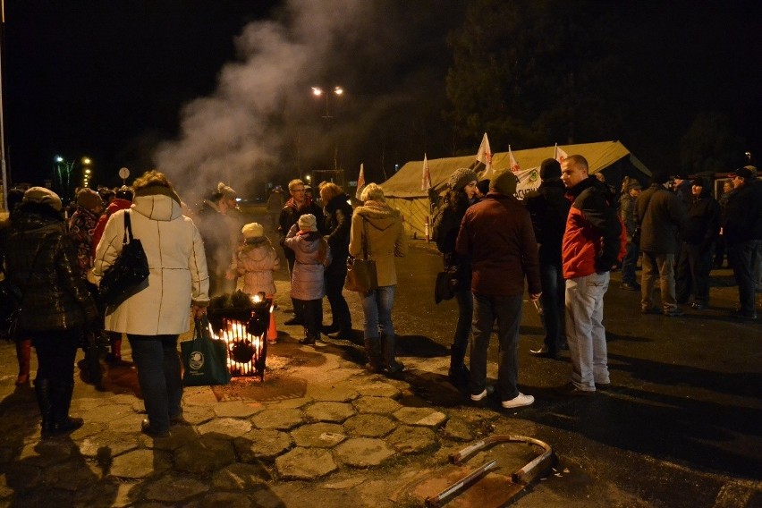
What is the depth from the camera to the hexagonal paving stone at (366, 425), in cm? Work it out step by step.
Edge pixels: (343, 423), (395, 427)
Real span across the line of sight ≈ 40.2 cm
Span in pixels = sqrt((395 - 343)^2 + (427 - 423)^2) = 52 px
Focal length ≈ 600 px
Distance from the camera = focal length * real span / span in pixels = 600 * 40.2 / 52 = 463.8 cm
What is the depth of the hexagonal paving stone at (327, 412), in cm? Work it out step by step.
Edge pixels: (305, 409), (354, 413)
Real span across the line of sight ≈ 40.1 cm
Span in pixels = sqrt((354 - 305)^2 + (413 - 409)^2) = 49 px
Distance from the camera = focal length * real span / span in pixels = 600 * 40.1 / 49 = 491.0 cm
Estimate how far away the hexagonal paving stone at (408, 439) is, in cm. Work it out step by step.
Edge pixels: (385, 439), (437, 439)
Real span across the line of sight ≈ 38.3 cm
Span in pixels = 437 - 385 = 52 px
Distance from the camera = focal length * real span / span in pixels = 600 * 38.3 / 52 = 441.9 cm
